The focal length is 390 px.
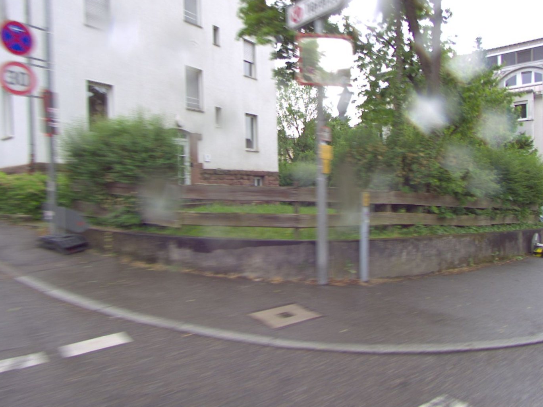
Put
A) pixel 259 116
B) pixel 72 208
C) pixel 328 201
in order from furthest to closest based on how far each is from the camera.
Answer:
1. pixel 259 116
2. pixel 72 208
3. pixel 328 201

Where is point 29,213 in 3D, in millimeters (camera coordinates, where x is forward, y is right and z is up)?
(8851, -5498, -223)

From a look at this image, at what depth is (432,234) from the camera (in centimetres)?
737

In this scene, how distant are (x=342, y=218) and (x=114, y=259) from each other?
385cm

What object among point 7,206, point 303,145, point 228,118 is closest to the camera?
point 7,206

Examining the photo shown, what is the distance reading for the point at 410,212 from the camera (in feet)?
25.8

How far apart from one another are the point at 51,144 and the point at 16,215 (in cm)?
308

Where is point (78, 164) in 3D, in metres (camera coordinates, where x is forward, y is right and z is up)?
(7.38, -3.65, 0.71)

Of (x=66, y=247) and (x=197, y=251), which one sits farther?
(x=66, y=247)

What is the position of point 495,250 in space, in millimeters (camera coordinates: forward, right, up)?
(9188, 5171, -1047)

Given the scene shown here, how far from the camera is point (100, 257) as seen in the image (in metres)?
6.40

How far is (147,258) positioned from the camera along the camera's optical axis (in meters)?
6.23

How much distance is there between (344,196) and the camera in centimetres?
701

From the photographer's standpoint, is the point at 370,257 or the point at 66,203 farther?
the point at 66,203

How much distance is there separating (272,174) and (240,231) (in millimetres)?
12446

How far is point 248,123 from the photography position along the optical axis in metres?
20.0

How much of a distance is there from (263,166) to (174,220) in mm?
12168

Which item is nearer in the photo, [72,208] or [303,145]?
[72,208]

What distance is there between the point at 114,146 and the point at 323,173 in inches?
148

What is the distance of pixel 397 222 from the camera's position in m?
7.65

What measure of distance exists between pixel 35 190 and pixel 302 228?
20.6 ft

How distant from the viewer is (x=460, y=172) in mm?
8069

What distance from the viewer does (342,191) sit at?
6.98 m
